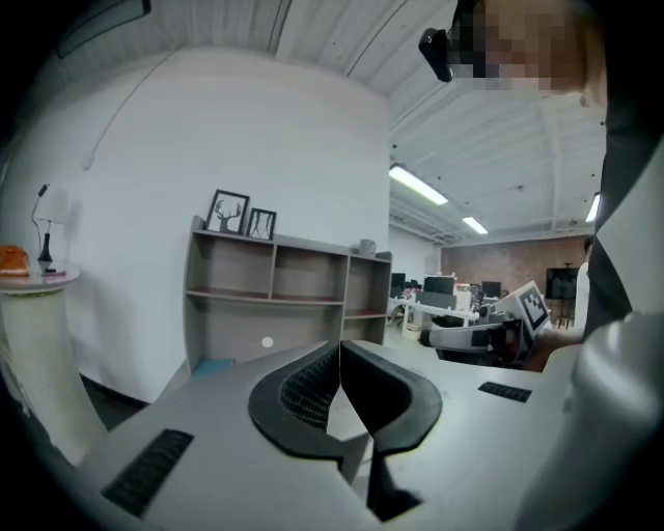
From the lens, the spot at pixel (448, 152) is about five feet away.
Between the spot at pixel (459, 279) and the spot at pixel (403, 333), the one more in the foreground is the spot at pixel (403, 333).
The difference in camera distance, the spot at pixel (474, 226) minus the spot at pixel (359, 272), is seven feet.
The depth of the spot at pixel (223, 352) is two feet.
